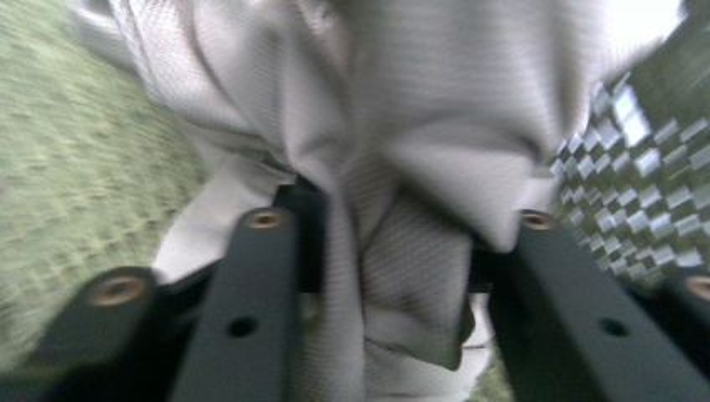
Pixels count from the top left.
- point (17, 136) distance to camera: 16 centimeters
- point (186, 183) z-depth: 17 centimeters
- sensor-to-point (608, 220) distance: 17 centimeters
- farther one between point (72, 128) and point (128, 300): point (72, 128)
